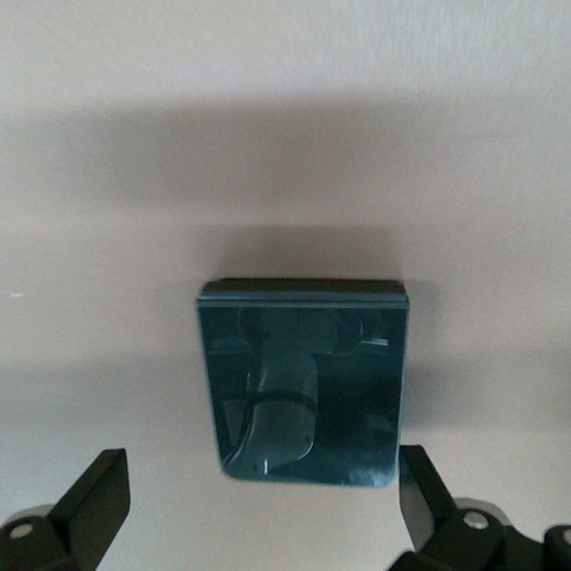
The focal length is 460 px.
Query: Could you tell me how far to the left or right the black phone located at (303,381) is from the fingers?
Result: About 1.4 centimeters to the right.
